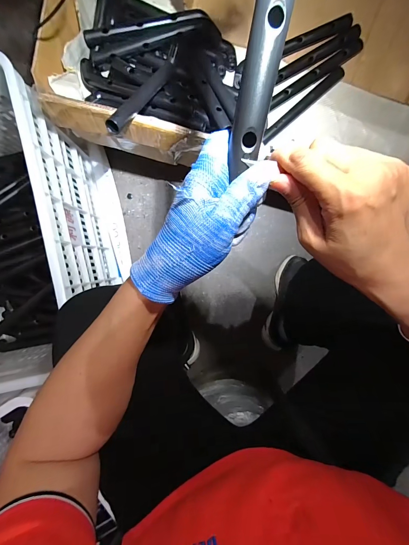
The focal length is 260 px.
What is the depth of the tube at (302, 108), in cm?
55.1
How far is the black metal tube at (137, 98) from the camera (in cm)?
45.5
